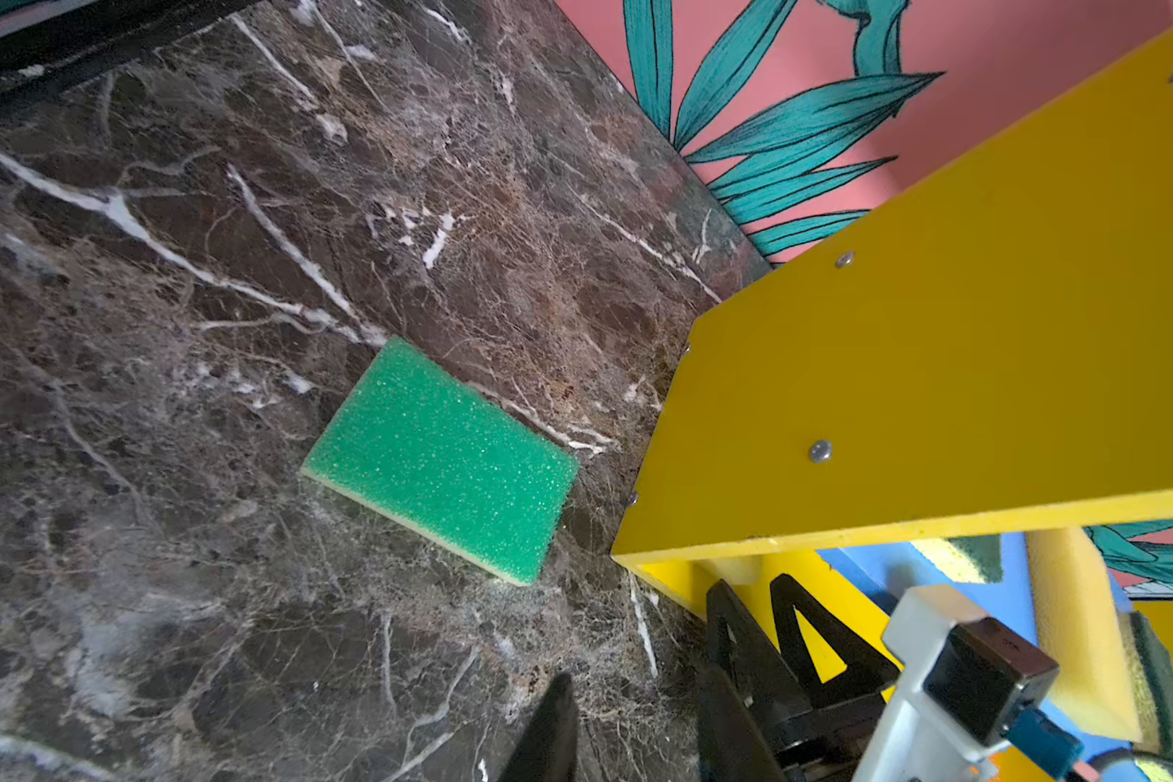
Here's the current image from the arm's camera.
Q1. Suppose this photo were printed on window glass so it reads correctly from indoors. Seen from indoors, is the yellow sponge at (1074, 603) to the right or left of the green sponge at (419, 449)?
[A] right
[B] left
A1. A

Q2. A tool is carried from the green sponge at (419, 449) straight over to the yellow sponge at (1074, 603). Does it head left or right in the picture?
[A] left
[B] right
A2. B

